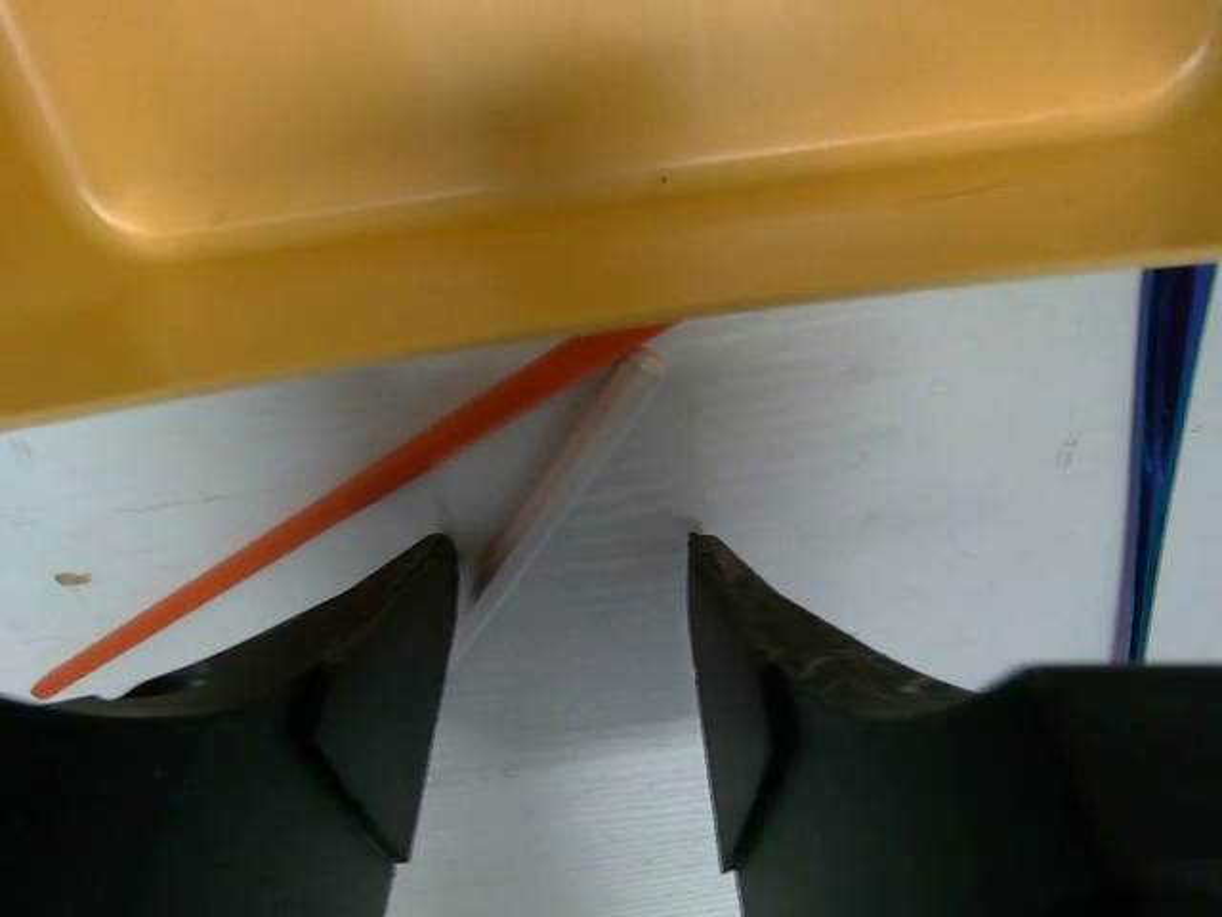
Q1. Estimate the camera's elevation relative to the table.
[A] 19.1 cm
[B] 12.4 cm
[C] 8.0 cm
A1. B

